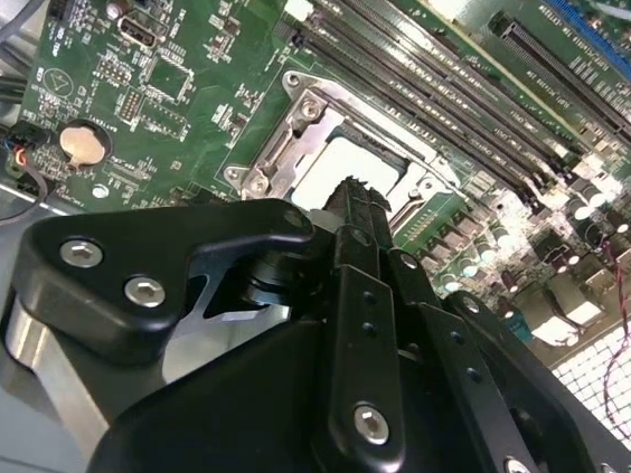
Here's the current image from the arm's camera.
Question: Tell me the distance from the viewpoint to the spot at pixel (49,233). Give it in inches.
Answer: 2.8 inches

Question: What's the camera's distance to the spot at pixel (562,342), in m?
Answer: 0.254 meters

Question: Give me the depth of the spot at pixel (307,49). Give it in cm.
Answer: 18.5 centimeters

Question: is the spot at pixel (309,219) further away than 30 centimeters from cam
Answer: No

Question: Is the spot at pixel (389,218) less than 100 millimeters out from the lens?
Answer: No

